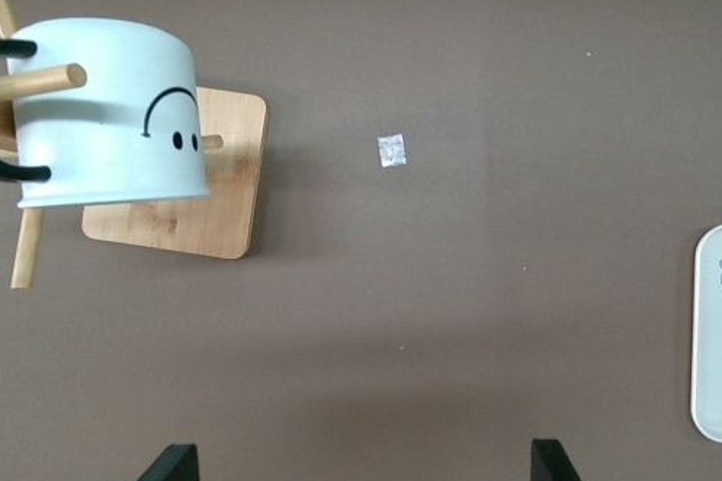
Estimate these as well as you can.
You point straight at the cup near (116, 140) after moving 13 cm left and 10 cm up.
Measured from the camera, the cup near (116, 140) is 27 cm away.
